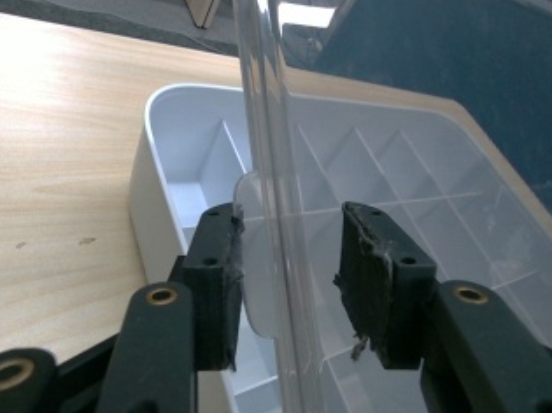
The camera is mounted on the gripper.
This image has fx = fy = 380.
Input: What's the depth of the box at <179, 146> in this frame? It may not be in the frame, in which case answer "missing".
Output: About 24 cm.
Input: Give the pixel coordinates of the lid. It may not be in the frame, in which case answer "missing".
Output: <451, 102>
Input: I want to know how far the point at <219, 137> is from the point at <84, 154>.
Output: It's about 9 cm.
